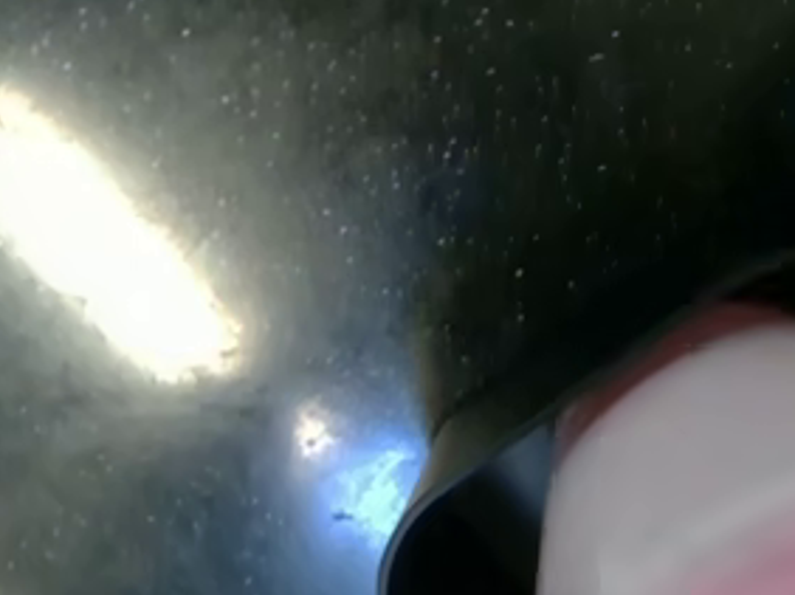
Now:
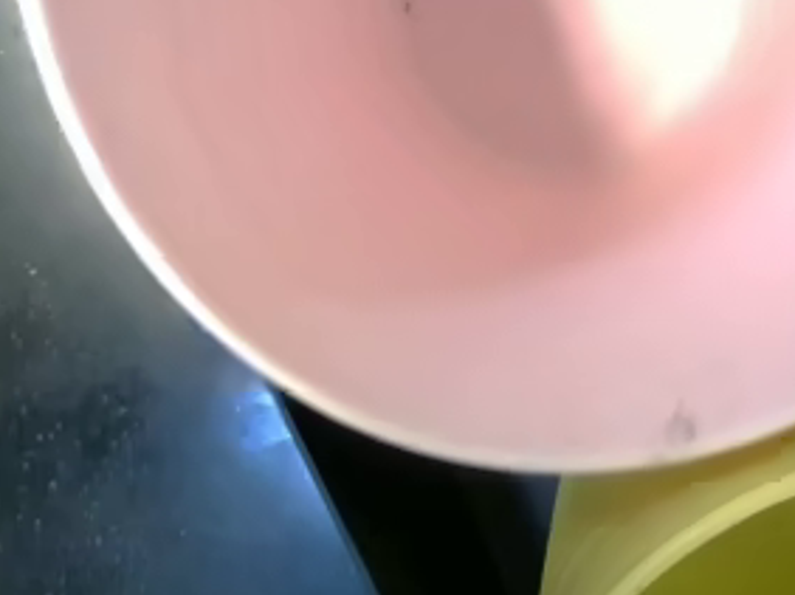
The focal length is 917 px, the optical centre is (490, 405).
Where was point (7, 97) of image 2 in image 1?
out of view
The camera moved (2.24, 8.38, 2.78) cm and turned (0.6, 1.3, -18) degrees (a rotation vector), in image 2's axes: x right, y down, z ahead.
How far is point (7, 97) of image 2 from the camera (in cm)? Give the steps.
Match in image 1: out of view, so can't triangulate
Depth ≈ 14.7 cm
